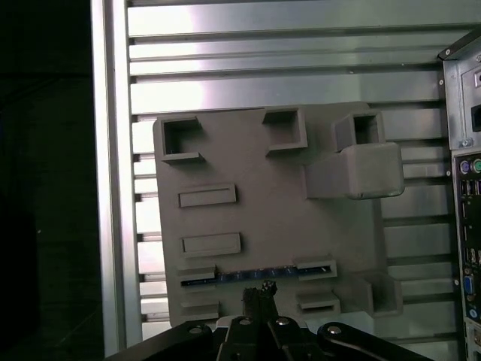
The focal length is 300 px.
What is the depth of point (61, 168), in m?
1.102
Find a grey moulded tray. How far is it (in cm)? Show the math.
Location: (263, 187)
Edges: (162, 221), (379, 208)
Span in pixels = √((379 − 162)² + (221 − 208)²) = 217 px
True span ≈ 21.4 cm
Depth = focal length × true span ÷ span in pixels = 300 × 21.4 ÷ 217 = 29.6 cm
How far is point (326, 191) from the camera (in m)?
0.210
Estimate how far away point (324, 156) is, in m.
0.292
